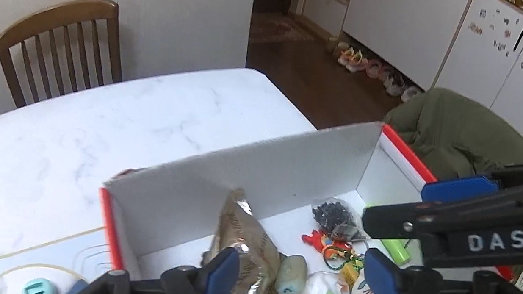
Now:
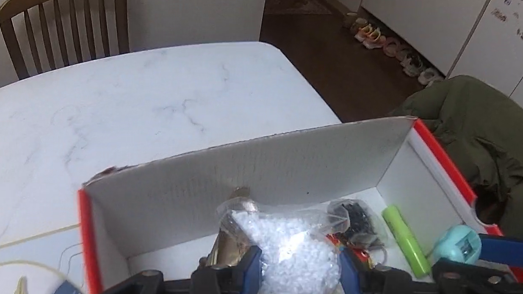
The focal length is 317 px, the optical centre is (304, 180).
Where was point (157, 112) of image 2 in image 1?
[157, 133]
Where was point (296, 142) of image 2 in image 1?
[281, 147]
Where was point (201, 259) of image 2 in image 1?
[203, 254]
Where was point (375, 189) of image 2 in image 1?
[355, 191]
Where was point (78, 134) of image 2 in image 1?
[86, 153]
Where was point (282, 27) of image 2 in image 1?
[267, 54]
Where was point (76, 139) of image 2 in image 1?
[84, 157]
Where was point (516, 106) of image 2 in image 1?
[488, 111]
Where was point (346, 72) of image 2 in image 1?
[330, 96]
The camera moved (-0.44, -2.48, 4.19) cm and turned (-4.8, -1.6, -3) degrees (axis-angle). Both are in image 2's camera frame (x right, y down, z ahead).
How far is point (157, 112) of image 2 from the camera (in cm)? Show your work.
In image 1: (157, 133)
Lens distortion: too large to triangulate
Depth ≈ 35.2 cm
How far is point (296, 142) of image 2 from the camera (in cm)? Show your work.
In image 1: (281, 147)
Lens distortion: small
Without the rotation = (281, 147) rotated by (4.8, 1.6, 3) degrees = (292, 119)
Parallax in y = 119 − 142 = -23 px
Pixels from centre = 119 − 180 = -61 px
Depth = (focal length × move down − pixels from centre × move ahead) ÷ parallax = (317 × (-2.48) − (-61) × 4.19) ÷ (-23) = (-786.16 − (-255.59)) ÷ (-23) = -530.57 ÷ (-23) = 23.1 cm
